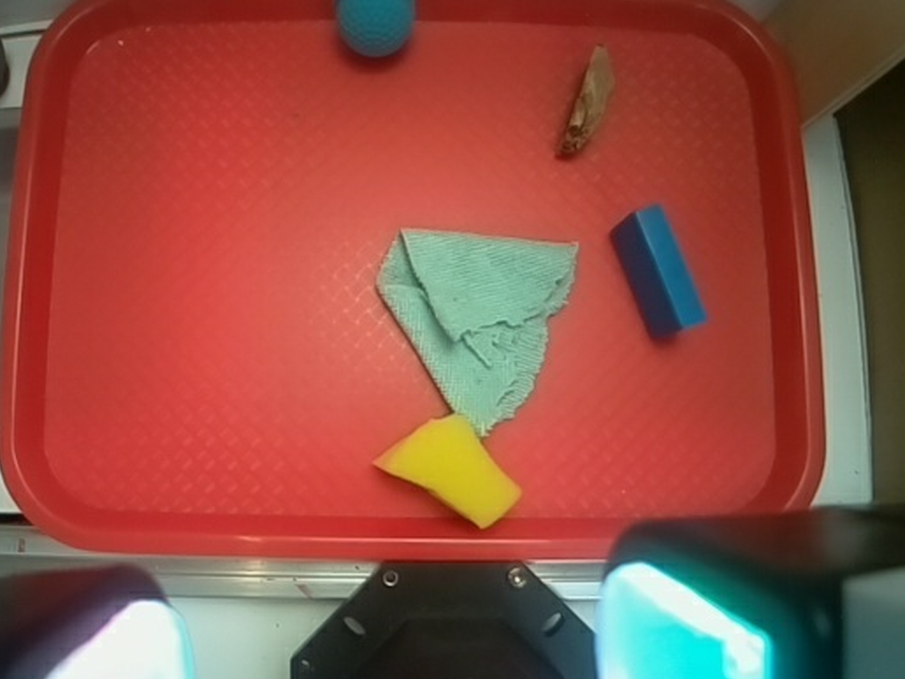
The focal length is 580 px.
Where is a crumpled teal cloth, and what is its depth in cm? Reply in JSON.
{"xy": [480, 312], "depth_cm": 29.9}
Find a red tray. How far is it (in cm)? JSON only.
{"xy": [215, 326], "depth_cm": 30.7}
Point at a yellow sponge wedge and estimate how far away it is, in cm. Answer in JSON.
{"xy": [452, 468], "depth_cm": 28.2}
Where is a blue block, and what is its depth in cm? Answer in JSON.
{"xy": [656, 271], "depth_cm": 28.7}
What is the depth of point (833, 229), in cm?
31.6
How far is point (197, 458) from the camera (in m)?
0.30
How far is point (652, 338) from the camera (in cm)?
30.7
